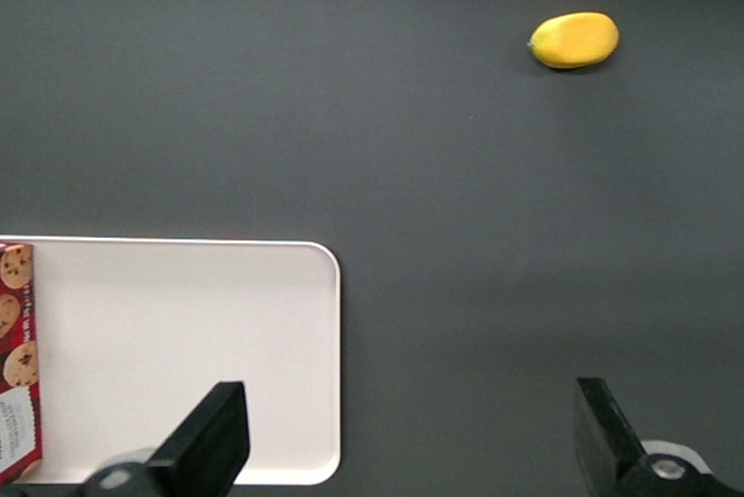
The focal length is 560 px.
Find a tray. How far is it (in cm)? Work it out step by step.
Pixel: (144, 320)
Edge pixels: (41, 358), (339, 362)
Span in pixels = √((339 − 41)² + (362 − 358)²) = 298 px
Actual span ≈ 30.1 cm
Depth = focal length × actual span ÷ span in pixels = 560 × 30.1 ÷ 298 = 56.6 cm
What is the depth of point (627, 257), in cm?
58.2
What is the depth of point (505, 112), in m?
0.564
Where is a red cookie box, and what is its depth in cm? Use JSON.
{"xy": [12, 415], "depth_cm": 56.0}
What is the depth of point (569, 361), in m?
0.590
